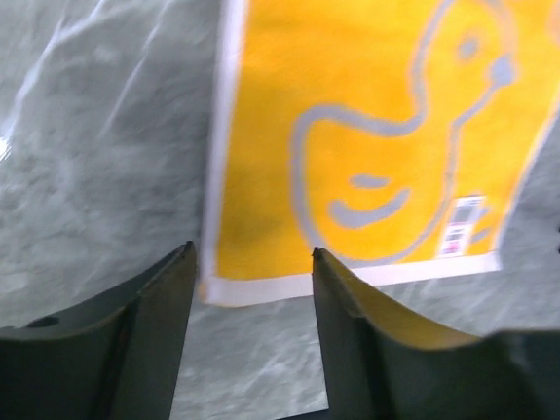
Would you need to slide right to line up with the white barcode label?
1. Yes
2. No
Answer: 1
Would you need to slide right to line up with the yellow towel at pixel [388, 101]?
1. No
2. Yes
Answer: 2
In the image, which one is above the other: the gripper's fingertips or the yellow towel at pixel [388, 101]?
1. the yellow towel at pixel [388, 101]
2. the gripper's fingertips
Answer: 1
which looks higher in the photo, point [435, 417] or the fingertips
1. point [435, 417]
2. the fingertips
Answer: 2
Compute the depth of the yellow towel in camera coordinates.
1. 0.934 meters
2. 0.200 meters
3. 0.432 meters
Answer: 2
